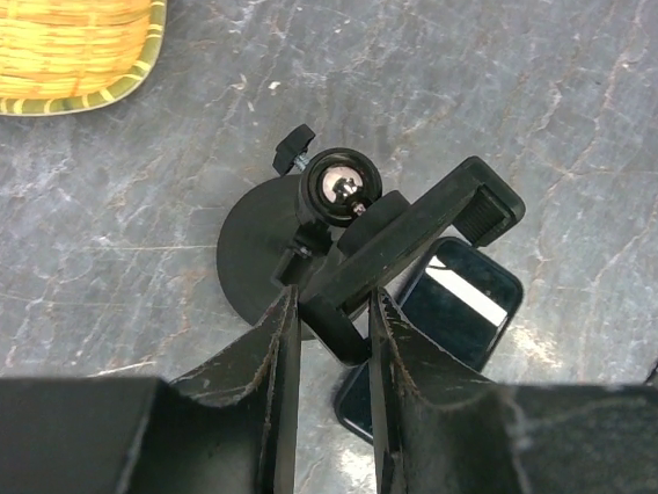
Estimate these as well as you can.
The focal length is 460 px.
Prompt: Tell me if the surface at 256,77 is nearer to the camera than 17 cm.
Response: no

Prompt: The surface at 619,96 — depth? I need it in centimetres. No need to be exact. Leave out the unit.
Response: 35

Prompt: Tell me the distance from the viewpoint to the surface at 636,246. I need it in centimetres. No need to be exact. Leave out the unit.
Response: 34

Prompt: What depth would a depth sensor at the camera report for the surface at 133,130? I need it in centimetres. No need to be exact. Leave out the unit.
Response: 32

